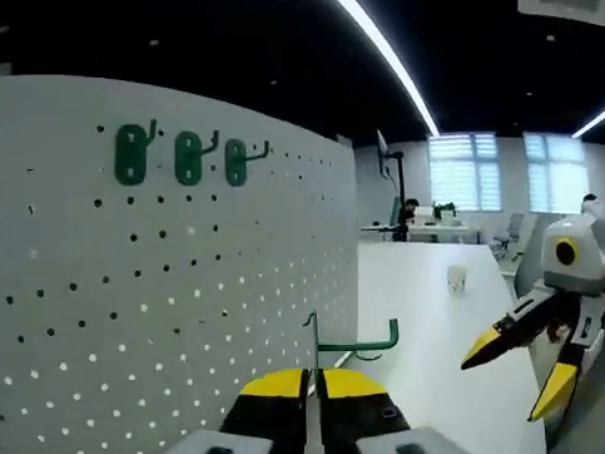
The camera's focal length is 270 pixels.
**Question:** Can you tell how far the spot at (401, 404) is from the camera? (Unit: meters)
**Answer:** 0.291 m

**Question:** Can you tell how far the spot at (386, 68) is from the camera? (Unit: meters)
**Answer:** 2.891 m

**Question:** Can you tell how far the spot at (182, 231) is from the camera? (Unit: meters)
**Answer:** 0.194 m

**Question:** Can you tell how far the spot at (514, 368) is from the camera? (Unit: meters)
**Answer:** 0.296 m

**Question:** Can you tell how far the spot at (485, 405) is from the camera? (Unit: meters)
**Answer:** 0.239 m

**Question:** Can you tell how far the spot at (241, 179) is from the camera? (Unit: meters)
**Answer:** 0.244 m

